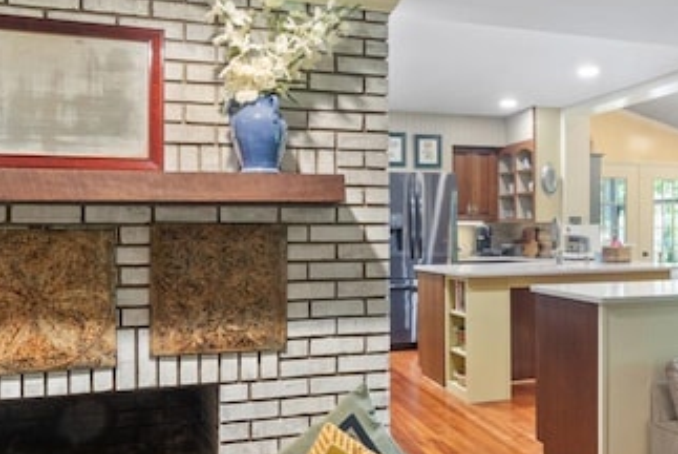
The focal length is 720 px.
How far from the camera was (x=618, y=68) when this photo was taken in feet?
16.2

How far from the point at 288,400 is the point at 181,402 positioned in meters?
0.54

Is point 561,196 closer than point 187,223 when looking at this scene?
No

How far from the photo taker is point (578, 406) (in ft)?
10.0

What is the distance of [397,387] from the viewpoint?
514 centimetres

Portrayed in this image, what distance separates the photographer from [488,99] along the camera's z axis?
6649 mm

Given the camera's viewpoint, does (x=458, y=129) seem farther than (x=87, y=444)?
Yes

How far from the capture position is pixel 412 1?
2.81 m

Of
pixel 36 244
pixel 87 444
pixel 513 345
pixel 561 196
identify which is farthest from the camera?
pixel 561 196

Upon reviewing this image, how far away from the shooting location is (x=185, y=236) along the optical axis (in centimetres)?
245

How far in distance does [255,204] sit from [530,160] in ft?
16.9

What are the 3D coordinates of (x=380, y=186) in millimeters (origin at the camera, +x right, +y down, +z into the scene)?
(161, -150, 2658)

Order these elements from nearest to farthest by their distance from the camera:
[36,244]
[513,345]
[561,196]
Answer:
[36,244] → [513,345] → [561,196]

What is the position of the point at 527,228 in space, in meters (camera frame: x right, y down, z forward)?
(2.01, 0.01, 7.48)

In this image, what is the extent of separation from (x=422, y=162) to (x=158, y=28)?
5.27 meters

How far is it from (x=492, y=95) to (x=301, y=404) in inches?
178

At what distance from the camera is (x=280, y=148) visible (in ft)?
7.89

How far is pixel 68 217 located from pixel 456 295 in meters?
2.99

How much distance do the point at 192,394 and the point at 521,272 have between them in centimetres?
255

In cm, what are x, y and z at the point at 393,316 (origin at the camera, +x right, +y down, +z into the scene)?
(51, 79, 648)

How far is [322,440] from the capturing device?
7.63ft

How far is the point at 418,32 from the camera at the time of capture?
4.30m
